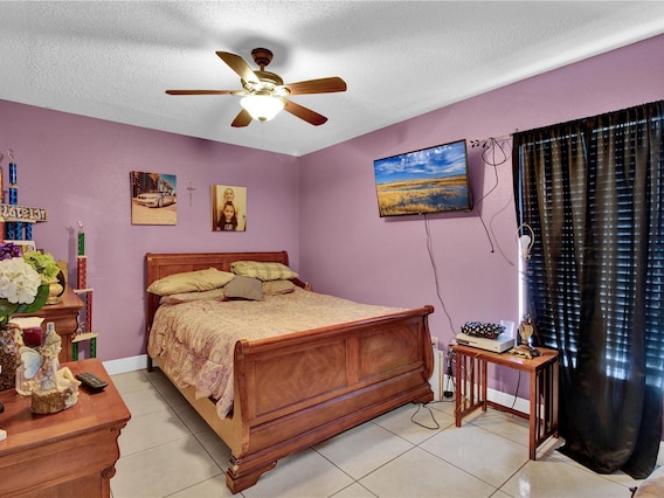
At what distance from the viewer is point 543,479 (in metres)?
2.09

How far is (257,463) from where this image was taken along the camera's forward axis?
6.80 ft

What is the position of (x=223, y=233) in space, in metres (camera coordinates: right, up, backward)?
(-1.28, 0.19, -4.41)

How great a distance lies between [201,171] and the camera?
4232 mm

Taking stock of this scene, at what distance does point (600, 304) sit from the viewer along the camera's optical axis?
233cm

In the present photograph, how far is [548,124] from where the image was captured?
2.65 m

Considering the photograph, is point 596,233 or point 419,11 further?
point 596,233

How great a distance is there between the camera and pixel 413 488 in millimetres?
2017

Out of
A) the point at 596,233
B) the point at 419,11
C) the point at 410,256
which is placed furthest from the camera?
the point at 410,256

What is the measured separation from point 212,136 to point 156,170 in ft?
2.35

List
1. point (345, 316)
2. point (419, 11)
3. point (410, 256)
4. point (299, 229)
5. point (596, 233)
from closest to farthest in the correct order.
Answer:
1. point (419, 11)
2. point (596, 233)
3. point (345, 316)
4. point (410, 256)
5. point (299, 229)

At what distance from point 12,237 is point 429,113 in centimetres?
359

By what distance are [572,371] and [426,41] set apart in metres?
2.34

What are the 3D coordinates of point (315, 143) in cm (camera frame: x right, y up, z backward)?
(-21, 129, -453)

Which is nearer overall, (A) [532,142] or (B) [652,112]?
(B) [652,112]

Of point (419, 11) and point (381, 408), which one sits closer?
point (419, 11)

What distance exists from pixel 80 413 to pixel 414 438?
2.06 meters

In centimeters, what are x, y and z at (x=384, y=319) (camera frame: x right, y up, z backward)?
(38, -51, -269)

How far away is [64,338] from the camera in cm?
225

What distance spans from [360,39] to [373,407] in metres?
2.45

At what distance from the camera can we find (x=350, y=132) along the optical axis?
4.11 metres

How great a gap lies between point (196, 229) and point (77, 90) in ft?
5.59

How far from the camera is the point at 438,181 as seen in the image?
126 inches
